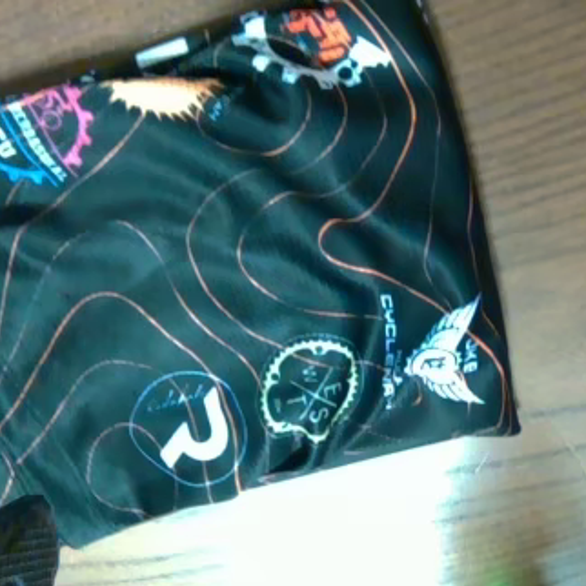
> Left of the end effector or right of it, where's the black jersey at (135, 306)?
It's left for the black jersey at (135, 306).
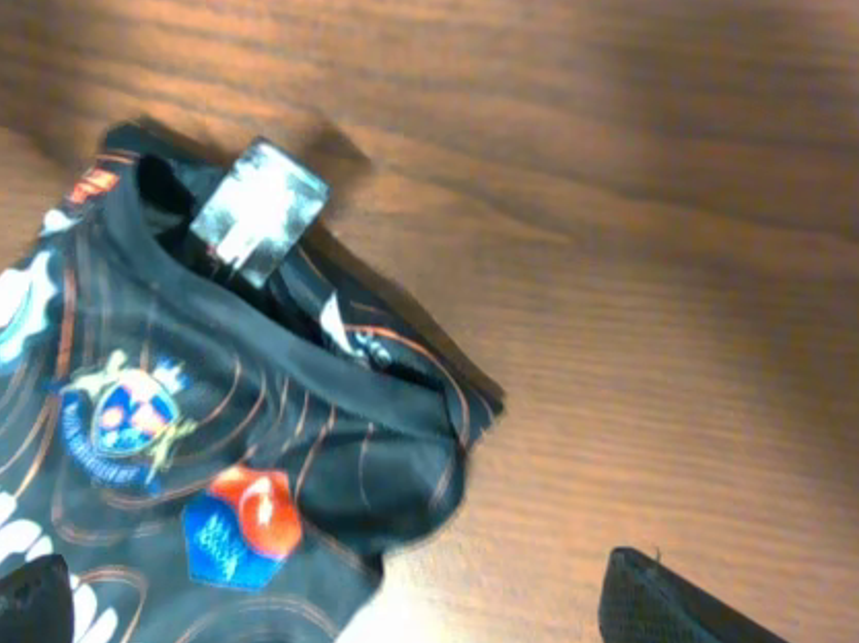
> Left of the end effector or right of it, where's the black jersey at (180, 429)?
It's left for the black jersey at (180, 429).
